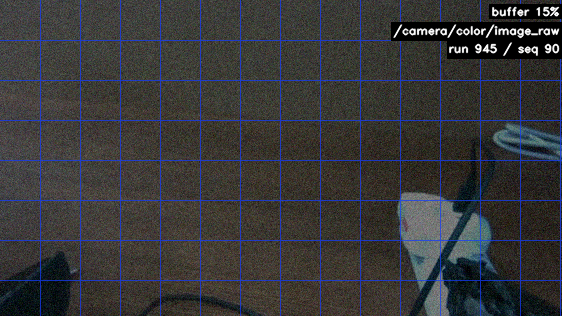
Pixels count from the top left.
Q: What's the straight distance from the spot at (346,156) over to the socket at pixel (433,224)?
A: 22.3cm
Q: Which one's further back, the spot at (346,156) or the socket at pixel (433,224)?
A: the spot at (346,156)
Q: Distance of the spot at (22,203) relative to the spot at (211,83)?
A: 31.3cm
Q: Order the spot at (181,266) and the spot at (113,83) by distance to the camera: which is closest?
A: the spot at (181,266)
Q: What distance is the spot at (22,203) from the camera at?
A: 39.6cm
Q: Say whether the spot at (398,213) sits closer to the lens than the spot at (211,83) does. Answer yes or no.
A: yes
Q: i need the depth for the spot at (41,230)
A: 36.4cm
